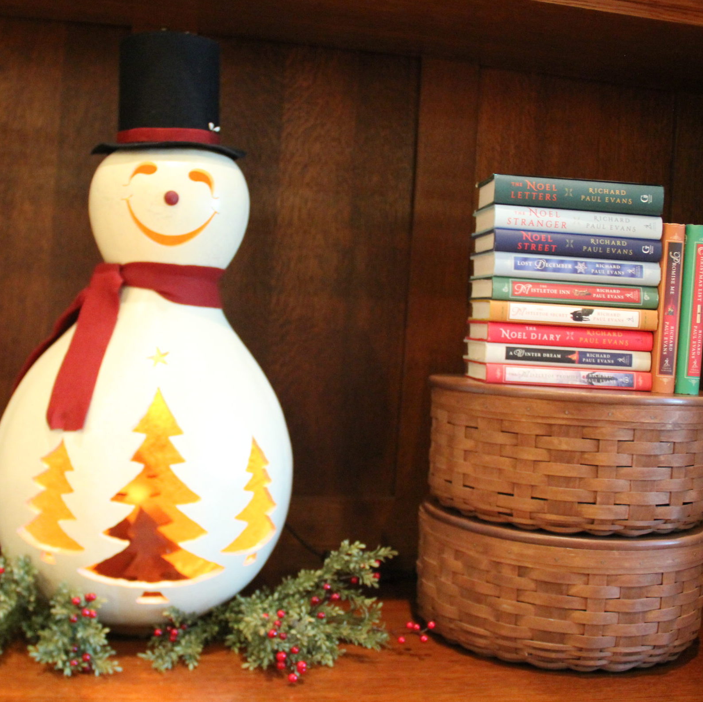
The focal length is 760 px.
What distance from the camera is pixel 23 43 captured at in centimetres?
106

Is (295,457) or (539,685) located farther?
(295,457)

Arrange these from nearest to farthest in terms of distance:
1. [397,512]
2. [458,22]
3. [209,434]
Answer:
1. [209,434]
2. [458,22]
3. [397,512]

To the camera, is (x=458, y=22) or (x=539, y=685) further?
(x=458, y=22)

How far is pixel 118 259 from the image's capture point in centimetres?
87

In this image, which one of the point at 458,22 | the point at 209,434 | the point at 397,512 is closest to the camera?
the point at 209,434

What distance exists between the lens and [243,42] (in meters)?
1.11

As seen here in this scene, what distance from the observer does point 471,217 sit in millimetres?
1174

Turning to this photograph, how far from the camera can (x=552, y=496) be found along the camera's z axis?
0.87 meters

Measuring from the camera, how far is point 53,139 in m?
1.07

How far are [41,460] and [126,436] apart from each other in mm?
96

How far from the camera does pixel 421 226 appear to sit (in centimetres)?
116

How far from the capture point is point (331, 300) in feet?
3.79

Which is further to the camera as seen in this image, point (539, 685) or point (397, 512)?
point (397, 512)

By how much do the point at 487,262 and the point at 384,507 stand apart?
1.39 feet

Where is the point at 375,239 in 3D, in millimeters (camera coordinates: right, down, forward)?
(37, -171, 1162)

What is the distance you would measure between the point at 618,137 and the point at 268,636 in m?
0.92

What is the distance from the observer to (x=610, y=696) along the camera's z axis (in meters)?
0.83

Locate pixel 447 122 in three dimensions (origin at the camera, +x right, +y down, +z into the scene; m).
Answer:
(0.15, -0.35, 1.16)

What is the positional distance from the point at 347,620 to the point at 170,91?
667 millimetres

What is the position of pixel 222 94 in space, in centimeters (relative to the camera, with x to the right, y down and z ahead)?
(-19, -38, 111)

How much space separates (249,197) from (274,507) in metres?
0.45

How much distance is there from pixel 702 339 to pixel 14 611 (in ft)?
2.90
